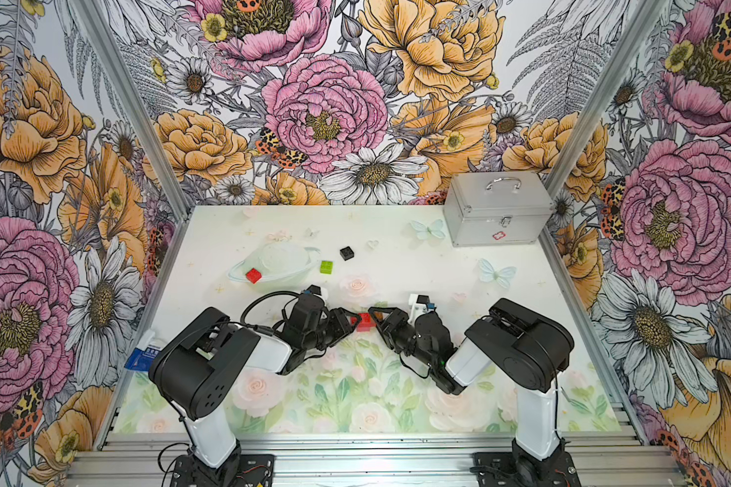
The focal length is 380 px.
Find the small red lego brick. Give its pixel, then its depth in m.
(253, 275), 1.066 m
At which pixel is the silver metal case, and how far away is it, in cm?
(497, 208), 105.3 cm
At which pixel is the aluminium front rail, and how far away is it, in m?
(308, 467), 1.138 m
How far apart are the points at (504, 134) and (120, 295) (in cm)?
111.2
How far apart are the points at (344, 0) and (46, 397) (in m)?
0.99
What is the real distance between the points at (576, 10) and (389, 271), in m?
0.75
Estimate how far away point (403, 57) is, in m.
0.90
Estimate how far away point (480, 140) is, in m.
1.08
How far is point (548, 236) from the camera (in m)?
1.23
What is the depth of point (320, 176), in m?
1.18
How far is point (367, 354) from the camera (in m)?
0.92
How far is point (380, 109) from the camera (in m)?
1.00
